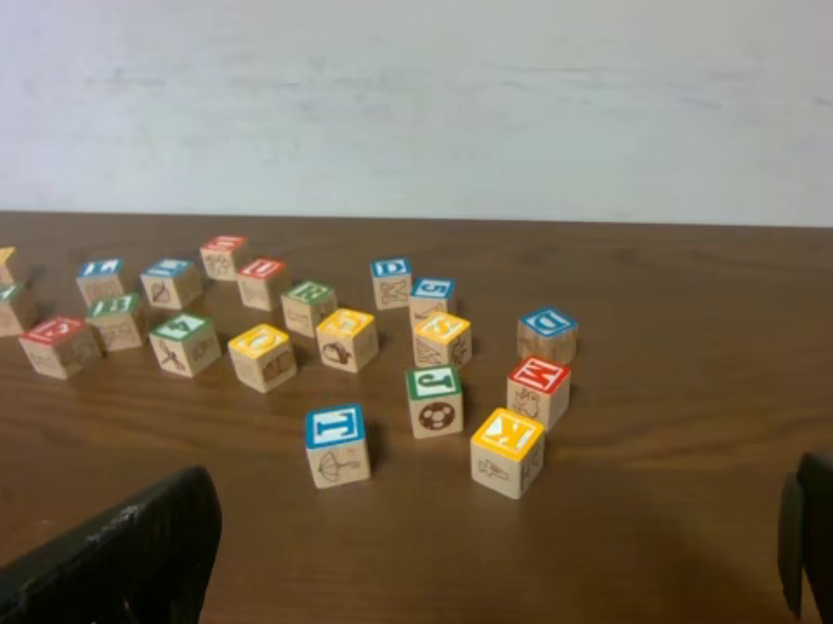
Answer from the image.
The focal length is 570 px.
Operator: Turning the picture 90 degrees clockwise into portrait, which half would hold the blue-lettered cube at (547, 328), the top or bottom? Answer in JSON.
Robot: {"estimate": "bottom"}
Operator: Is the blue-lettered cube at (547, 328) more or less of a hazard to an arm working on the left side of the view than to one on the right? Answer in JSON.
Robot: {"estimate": "less"}
